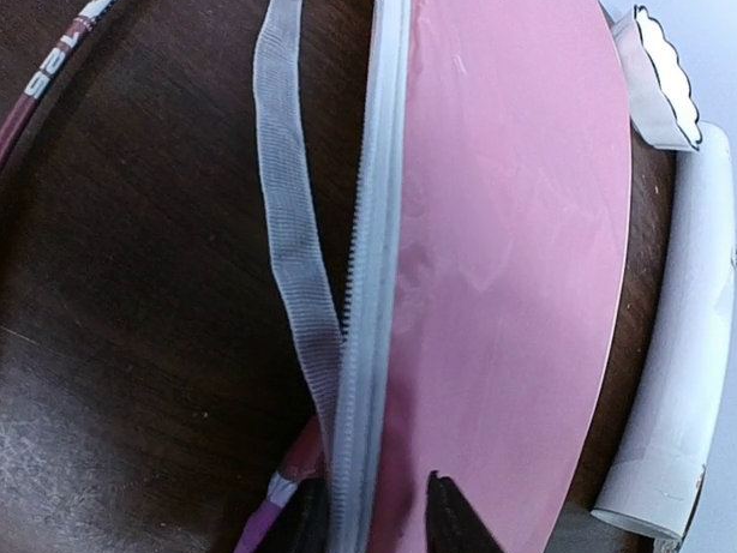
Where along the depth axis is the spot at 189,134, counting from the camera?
Approximately 11.2 cm.
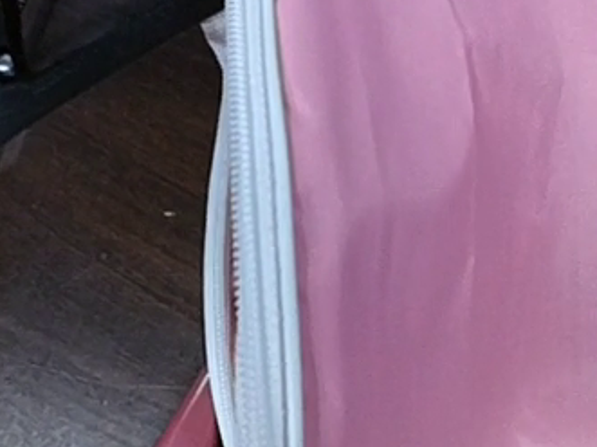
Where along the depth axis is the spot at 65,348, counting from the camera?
Approximately 20.6 cm.
